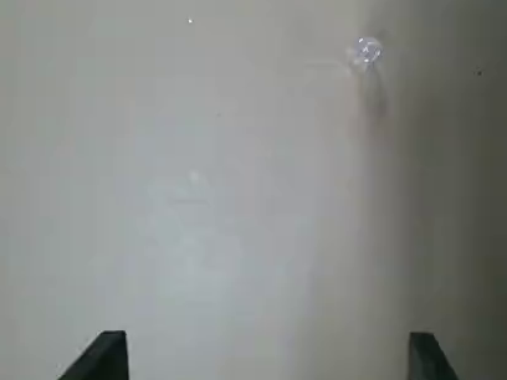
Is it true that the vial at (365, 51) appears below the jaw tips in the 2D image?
No.
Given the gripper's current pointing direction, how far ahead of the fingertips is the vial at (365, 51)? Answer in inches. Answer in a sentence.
In the pointing direction, the distance still to close between the jaws and the vial at (365, 51) is 16.2in.
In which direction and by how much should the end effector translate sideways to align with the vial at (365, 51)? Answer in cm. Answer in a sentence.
Compared with the fingertips, the vial at (365, 51) sits off to the side by 7.9cm to the right.
